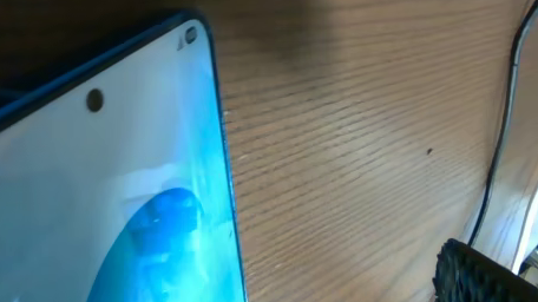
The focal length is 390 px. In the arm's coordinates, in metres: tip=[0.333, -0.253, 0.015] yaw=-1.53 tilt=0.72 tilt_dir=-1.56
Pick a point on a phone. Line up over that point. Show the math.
Phone: pixel (69, 237)
Spot straight below the gripper: (233, 223)
Error right in the image ≈ -0.039 m
Error up in the image ≈ 0.023 m (measured parallel to the ground, though from here the point appears below the landing spot)
Image right, in the arm's axes = (cos(yaw), sin(yaw)) = (cos(-1.53), sin(-1.53)) = (0.041, -0.999)
Image up, in the arm's axes = (-sin(yaw), cos(yaw)) = (0.999, 0.041)
Move = error right × image right + error up × image up = -0.039 × (0.041, -0.999) + 0.023 × (0.999, 0.041) = (0.021, 0.040) m
Goal = tip + move = (0.333, -0.253) + (0.021, 0.040) = (0.354, -0.213) m
Distance to move = √(0.021² + 0.040²) = 0.045 m
Lined up to begin with (within 0.02 m)? 0.045 ≥ 0.02, so no
